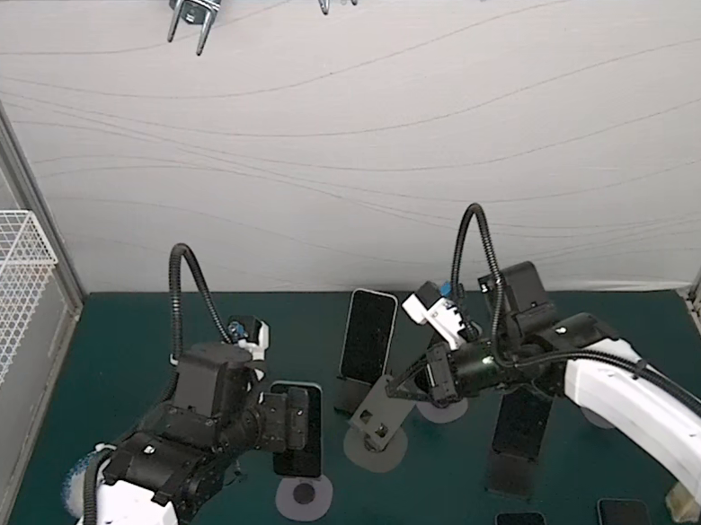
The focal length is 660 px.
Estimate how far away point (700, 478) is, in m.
0.528
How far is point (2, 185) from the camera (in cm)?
103.5
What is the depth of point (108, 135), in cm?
101.4
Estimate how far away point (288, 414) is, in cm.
72.7
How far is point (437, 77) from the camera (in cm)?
93.8
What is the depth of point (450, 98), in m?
0.974
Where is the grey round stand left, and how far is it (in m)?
(302, 497), 0.976 m
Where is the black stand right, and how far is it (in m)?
(501, 477), 1.011 m
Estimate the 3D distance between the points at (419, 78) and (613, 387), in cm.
55.8
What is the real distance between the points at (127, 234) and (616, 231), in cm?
86.4
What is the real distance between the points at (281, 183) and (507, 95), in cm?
38.6
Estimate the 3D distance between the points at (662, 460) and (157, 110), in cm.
83.1
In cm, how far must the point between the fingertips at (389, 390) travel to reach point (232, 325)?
23.5
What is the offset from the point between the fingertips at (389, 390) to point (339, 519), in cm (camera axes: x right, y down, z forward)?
-6.8, 19.3, 12.3
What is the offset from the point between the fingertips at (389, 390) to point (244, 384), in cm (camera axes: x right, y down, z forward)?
-14.4, -1.7, -21.1
